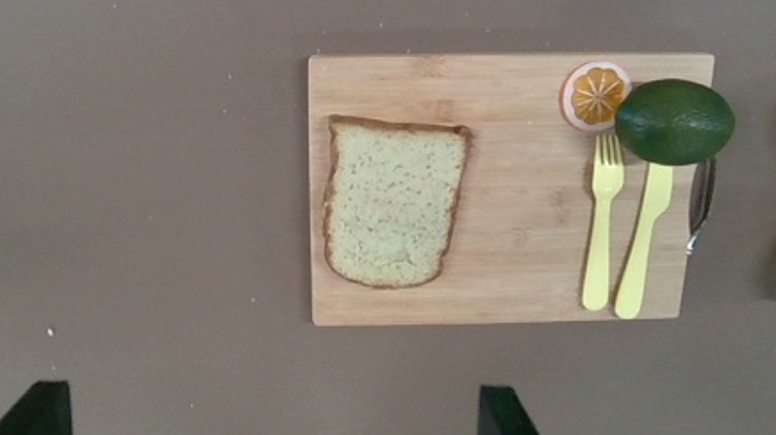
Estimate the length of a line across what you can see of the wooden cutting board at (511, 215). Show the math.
True size ≈ 23.6 cm
Edge pixels: (511, 56), (511, 321)
Size in the image = 321 − 56 = 265 px
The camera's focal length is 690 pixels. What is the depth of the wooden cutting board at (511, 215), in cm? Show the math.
Distance = focal length × true size ÷ size in the image = 690 × 23.6 ÷ 265 = 61.4 cm
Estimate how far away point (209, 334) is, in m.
0.63
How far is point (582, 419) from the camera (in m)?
0.65
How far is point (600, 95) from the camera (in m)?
0.55
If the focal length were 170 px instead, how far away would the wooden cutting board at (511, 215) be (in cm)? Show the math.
Distance = focal length × true size ÷ size in the image = 170 × 23.6 ÷ 265 = 15.1 cm
